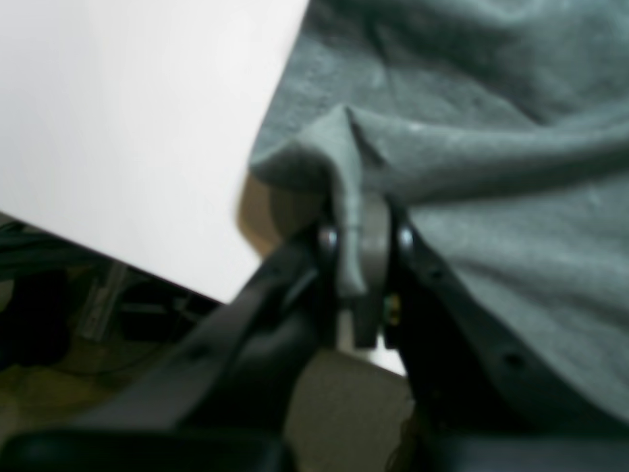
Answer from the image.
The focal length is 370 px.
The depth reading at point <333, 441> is 84.9 centimetres.
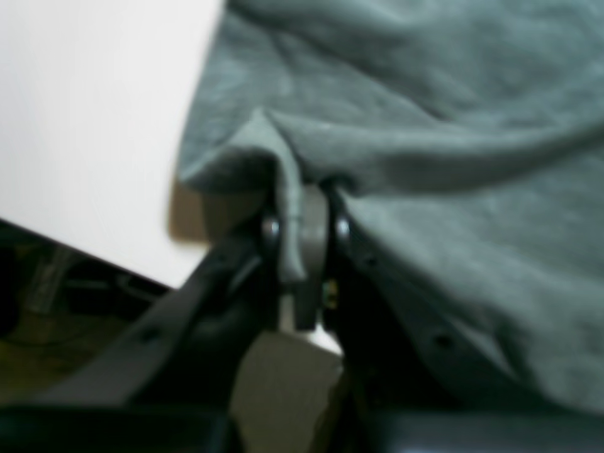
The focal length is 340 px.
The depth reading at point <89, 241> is 11.0 centimetres.
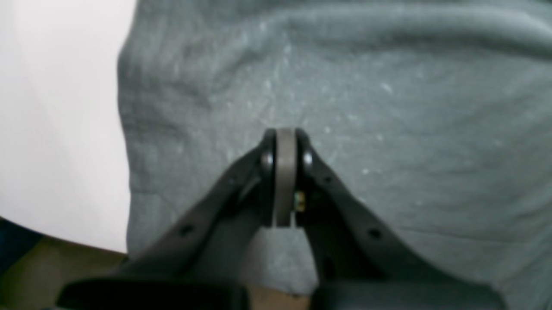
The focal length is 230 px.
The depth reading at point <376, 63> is 16.3 centimetres.
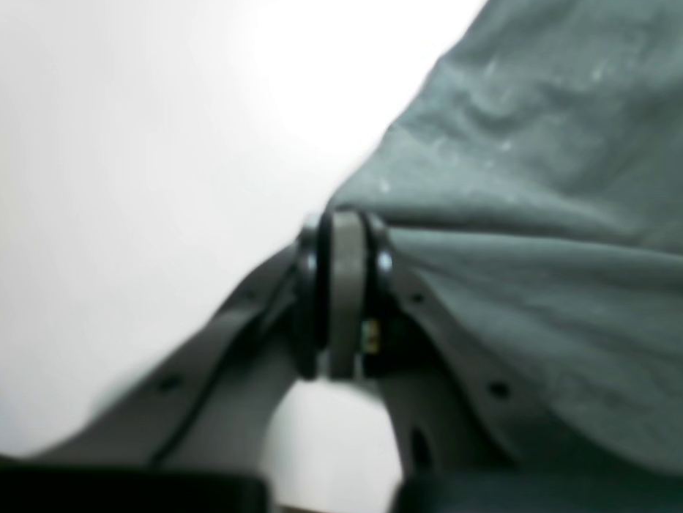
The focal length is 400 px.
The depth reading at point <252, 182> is 17.3 centimetres.
